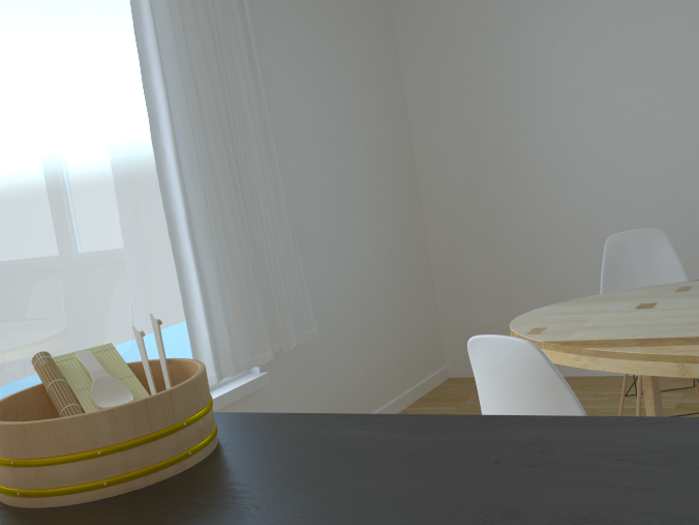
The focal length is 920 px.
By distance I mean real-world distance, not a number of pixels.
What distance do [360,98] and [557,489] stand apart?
3.88 metres

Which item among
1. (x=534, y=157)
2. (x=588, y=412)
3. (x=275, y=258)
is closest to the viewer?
(x=275, y=258)

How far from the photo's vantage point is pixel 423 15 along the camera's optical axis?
5.15 m

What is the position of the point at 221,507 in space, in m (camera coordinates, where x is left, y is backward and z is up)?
(0.18, -1.35, -0.35)

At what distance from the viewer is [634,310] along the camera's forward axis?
10.4ft

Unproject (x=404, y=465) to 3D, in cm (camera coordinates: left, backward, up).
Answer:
(-8, -139, -30)

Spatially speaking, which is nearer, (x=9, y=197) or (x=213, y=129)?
(x=9, y=197)

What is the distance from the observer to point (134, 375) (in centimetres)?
178

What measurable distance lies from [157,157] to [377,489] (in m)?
2.50

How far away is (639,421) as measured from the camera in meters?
1.39

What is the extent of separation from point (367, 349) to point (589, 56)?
1.92m

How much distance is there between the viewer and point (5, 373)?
3096 millimetres

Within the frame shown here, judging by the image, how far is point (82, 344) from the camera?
3362 mm

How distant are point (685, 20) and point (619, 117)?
0.58m

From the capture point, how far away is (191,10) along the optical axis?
3.69m

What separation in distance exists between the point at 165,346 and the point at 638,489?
2.78 meters

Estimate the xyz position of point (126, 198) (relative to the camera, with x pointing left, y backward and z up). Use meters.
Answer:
(0.85, -3.58, 0.25)

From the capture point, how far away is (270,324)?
398 centimetres

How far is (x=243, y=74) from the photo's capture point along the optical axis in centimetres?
395

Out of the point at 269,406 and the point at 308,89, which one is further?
the point at 308,89

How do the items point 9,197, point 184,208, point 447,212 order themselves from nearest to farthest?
point 9,197 < point 184,208 < point 447,212

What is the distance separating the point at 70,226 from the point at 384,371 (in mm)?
2069
